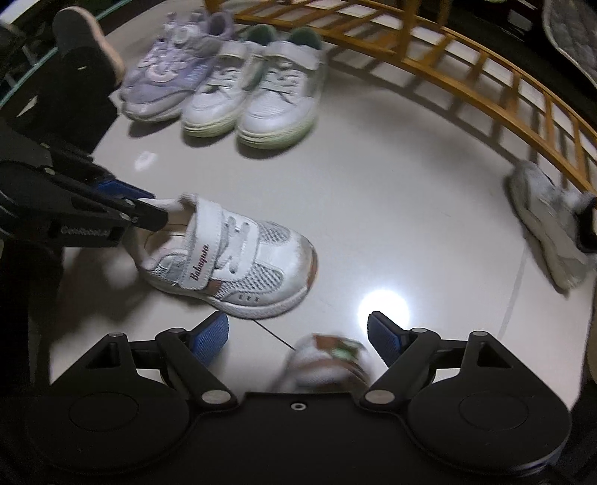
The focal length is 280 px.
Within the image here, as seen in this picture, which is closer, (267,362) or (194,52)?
(267,362)

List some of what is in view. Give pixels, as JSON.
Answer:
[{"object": "matching white-and-brown sneaker", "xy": [324, 366]}]

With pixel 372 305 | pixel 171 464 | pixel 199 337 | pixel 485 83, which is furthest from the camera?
pixel 485 83

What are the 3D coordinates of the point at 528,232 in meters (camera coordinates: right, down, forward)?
(0.254, -0.019, 0.231)

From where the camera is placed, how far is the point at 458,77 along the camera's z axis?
1.090 feet

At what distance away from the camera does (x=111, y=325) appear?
0.217 meters

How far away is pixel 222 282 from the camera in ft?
0.635

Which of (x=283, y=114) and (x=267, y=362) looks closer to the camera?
(x=267, y=362)

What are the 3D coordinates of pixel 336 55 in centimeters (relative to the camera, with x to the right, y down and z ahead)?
(5.7, -30.0, 35.0)

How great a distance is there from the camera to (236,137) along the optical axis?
288 mm

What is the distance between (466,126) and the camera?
288 mm

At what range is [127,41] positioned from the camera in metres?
0.477

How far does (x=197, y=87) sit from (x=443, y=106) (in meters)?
0.326

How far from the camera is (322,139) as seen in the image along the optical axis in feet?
0.922

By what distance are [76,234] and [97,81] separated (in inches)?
15.47

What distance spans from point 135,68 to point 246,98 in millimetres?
215

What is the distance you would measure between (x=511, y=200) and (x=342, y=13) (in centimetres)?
51.0

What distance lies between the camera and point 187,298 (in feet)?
0.739
